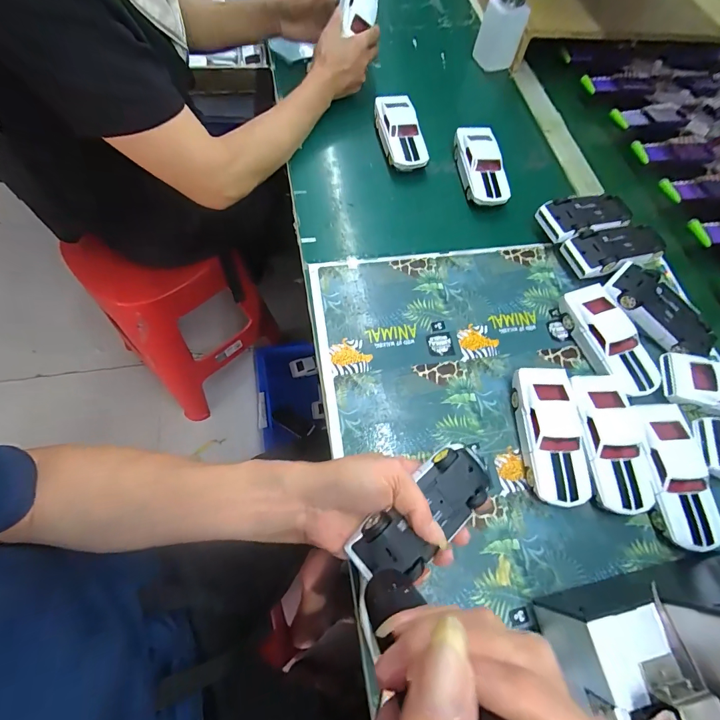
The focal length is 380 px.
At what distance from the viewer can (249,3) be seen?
0.570 meters

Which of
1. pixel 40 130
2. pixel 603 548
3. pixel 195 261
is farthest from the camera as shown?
pixel 195 261

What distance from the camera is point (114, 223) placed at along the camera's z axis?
62.1cm

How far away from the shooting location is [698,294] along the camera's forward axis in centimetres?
51.6

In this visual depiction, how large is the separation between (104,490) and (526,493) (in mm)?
370

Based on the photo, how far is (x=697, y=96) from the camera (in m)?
0.604

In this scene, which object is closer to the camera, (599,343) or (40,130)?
(599,343)

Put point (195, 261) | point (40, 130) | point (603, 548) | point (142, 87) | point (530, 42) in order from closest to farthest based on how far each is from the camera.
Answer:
point (603, 548) → point (142, 87) → point (40, 130) → point (530, 42) → point (195, 261)

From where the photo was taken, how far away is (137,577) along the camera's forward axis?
384mm

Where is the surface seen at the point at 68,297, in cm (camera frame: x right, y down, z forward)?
(-97.2, -20.7, 125.8)

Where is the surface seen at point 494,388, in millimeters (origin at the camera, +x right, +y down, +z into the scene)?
(144, 31, 402)

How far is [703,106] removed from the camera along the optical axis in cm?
59.2

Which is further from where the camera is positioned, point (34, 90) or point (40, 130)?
point (40, 130)

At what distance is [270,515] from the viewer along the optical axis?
0.287 meters

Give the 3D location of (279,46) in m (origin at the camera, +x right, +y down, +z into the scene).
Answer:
(-0.132, -0.511, 0.615)

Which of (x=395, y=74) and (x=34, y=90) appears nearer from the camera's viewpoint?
(x=34, y=90)

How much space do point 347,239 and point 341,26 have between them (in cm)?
32.0

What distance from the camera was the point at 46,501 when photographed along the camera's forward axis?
300 millimetres

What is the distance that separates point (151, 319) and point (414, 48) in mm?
683

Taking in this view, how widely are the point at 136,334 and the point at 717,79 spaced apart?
111.4 cm

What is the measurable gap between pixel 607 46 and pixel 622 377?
0.595m

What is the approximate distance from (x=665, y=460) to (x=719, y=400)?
9.8cm

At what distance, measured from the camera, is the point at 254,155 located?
1.488 feet
